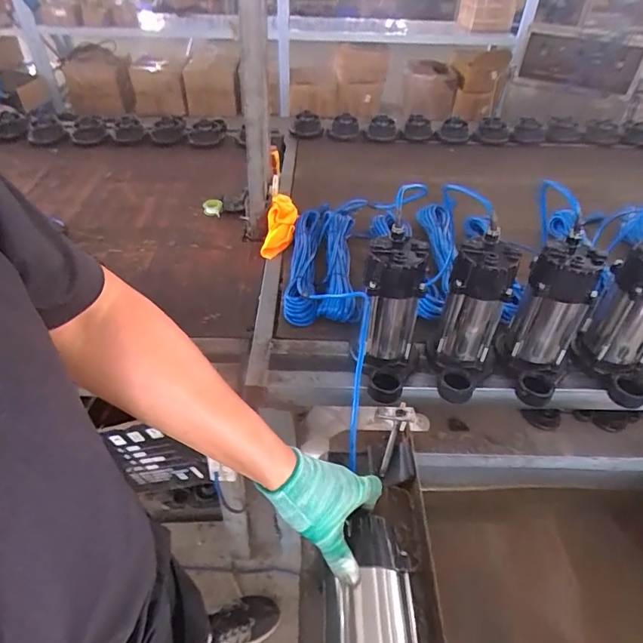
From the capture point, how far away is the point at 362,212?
112.3 centimetres

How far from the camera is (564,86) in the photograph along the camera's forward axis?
2.28 m

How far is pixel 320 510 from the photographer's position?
465 mm

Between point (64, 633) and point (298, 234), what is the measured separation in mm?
859

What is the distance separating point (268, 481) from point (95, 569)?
0.18 m

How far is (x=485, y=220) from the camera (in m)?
1.04

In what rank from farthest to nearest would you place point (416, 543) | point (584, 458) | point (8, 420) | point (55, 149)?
point (55, 149), point (584, 458), point (416, 543), point (8, 420)

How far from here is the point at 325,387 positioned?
790 millimetres

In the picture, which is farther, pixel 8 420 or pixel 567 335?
pixel 567 335

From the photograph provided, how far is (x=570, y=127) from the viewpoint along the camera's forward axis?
155.9cm

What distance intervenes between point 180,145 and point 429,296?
104.6 centimetres

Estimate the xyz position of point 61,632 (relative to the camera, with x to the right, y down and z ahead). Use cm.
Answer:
(-16.0, 19.1, 28.1)

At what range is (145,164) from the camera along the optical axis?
1.41 m

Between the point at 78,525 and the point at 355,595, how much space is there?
30.3 centimetres

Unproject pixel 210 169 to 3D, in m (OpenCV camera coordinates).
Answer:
(-0.327, -0.446, 1.342)

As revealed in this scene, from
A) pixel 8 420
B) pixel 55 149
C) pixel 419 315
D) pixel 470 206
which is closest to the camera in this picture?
pixel 8 420

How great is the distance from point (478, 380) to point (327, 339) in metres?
0.28

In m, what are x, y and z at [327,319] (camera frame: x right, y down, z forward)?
(0.011, -0.004, 0.880)

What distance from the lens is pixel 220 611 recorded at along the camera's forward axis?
115.0 cm

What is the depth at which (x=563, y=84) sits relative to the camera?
2.27 metres

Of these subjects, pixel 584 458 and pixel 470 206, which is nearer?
pixel 584 458

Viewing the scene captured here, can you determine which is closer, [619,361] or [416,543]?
[416,543]

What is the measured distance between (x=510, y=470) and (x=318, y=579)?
34.9 cm
